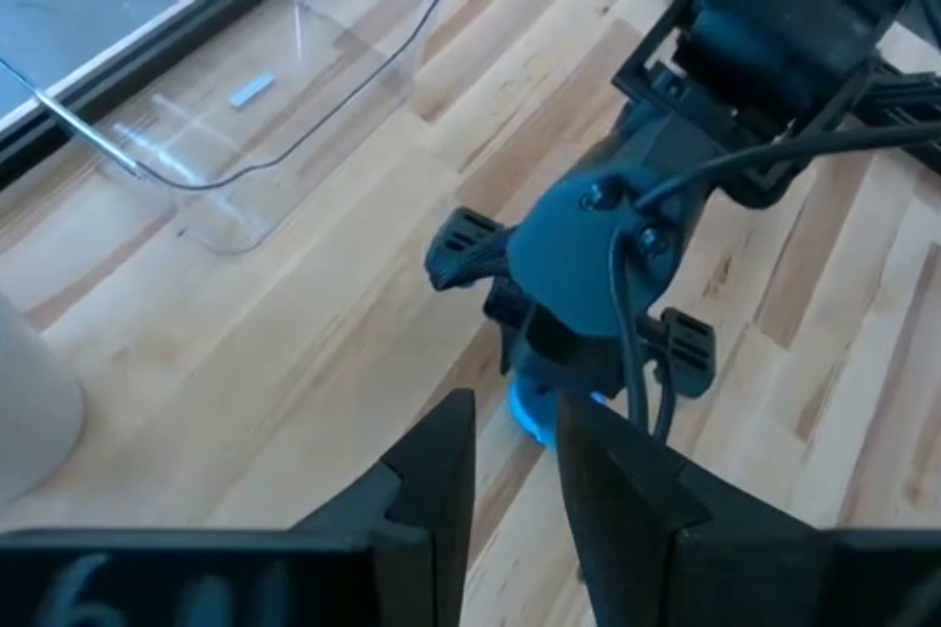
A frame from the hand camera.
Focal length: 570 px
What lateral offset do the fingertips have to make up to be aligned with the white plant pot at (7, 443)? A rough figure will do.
Should be 22 centimeters left.
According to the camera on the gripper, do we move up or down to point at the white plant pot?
Go down to aim at the white plant pot.
